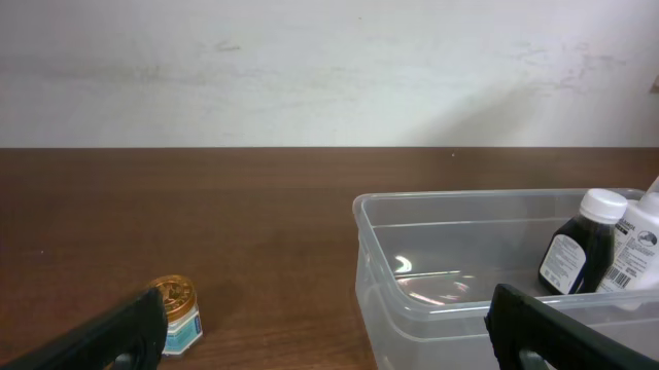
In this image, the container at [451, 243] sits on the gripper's right.
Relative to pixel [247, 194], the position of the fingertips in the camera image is lower.
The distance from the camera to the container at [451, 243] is 33.2 cm.
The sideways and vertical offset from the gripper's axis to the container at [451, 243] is 12.1 cm right and 12.6 cm down.
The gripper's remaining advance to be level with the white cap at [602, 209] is 17.8 cm.
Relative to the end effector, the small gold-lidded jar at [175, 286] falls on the left.
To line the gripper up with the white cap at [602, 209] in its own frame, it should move 23.6 cm right and 7.2 cm down.
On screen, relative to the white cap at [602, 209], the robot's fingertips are lower.
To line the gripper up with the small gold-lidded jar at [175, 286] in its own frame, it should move 11.6 cm left and 10.5 cm down.
